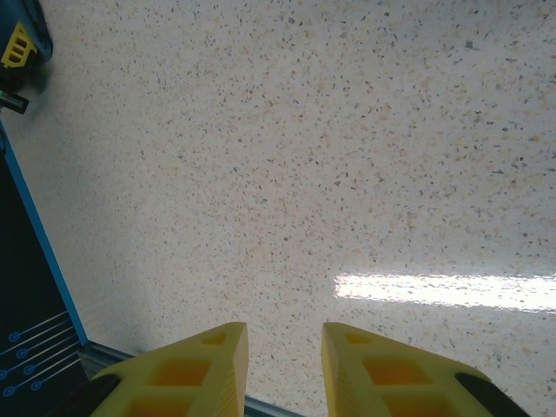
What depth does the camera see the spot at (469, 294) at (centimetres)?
Close to 21.1 centimetres.

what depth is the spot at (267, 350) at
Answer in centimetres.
Around 34.6 centimetres.

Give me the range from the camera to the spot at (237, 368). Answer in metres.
The camera is 0.075 metres from the spot at (237, 368).

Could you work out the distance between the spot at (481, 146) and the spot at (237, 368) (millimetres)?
They're about 176 millimetres apart.

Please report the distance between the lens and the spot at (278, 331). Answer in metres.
I'd say 0.326 metres.

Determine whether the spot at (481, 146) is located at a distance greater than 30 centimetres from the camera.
No.

